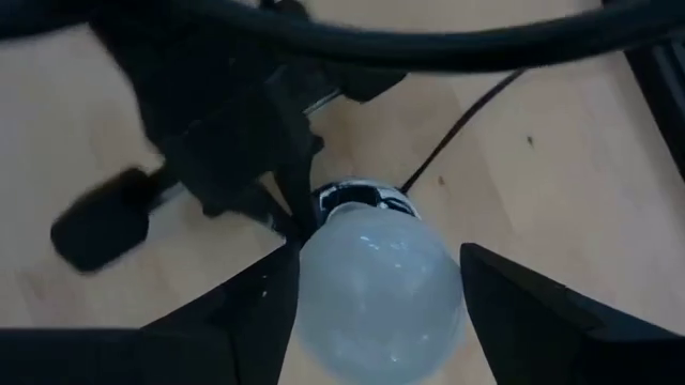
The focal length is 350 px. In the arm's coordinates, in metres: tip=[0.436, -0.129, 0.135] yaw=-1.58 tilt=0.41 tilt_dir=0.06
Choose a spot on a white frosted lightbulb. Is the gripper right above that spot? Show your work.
White frosted lightbulb: at (380, 294)
Going straight down, the gripper lands at: (379, 250)
Error right in the image ≈ 0.000 m
Error up in the image ≈ -0.014 m
Image right, in the arm's axes = (cos(yaw), sin(yaw)) = (cos(-1.58), sin(-1.58)) = (-0.009, -1.000)
Image up, in the arm's axes = (-sin(yaw), cos(yaw)) = (1.000, -0.009)
Move = error right × image right + error up × image up = 0.000 × (-0.009, -1.000) + (-0.014) × (1.000, -0.009) = (-0.014, 0.000) m
Goal = tip + move = (0.436, -0.129) + (-0.014, 0.000) = (0.422, -0.129) m
Distance to move = √((-0.014)² + 0.000²) = 0.014 m
Lined up (within 0.02 m)? 0.014 < 0.02, so yes
